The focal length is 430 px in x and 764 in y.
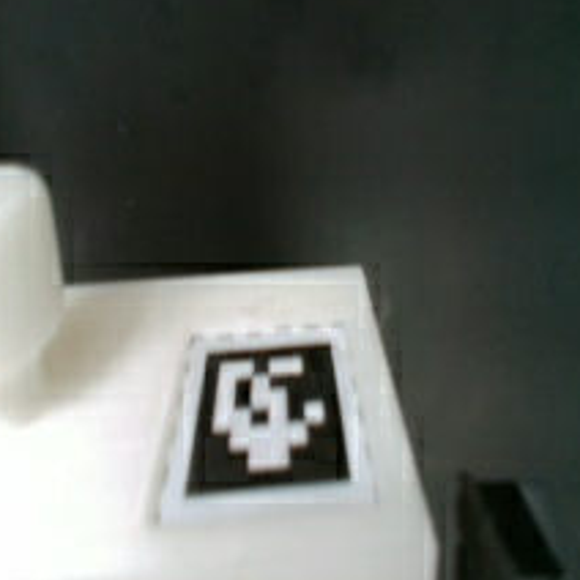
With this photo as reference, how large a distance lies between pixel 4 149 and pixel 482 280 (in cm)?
14.7

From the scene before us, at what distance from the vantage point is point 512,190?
0.132m

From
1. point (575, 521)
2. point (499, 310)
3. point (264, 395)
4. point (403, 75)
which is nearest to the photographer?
point (264, 395)

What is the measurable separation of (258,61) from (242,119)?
0.010 m

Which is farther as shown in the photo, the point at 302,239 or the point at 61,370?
the point at 302,239

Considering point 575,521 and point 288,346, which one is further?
point 575,521

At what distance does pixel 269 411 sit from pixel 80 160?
0.301 feet

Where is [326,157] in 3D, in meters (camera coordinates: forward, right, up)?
(0.128, 0.011, 0.022)

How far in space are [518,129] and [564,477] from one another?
8.2cm

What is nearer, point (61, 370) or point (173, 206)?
point (61, 370)

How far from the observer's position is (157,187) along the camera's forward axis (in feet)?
0.422

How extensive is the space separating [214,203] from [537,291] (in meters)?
0.106

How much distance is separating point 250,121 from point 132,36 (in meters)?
0.034

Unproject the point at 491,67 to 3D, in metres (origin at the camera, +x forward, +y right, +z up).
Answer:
(0.123, 0.058, 0.036)

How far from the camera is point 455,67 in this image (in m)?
0.123

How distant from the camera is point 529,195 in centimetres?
13.3

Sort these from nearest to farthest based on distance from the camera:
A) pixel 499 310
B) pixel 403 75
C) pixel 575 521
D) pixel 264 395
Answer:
1. pixel 264 395
2. pixel 403 75
3. pixel 499 310
4. pixel 575 521

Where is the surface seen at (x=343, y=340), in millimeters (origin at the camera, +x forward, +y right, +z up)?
(71, 9, -5)

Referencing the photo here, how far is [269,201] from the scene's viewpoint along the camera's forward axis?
0.429 feet

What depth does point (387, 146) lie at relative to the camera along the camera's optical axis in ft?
0.419

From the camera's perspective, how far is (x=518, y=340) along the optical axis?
0.479 feet

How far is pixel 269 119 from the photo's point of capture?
124 mm

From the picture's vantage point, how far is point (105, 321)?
0.076 meters
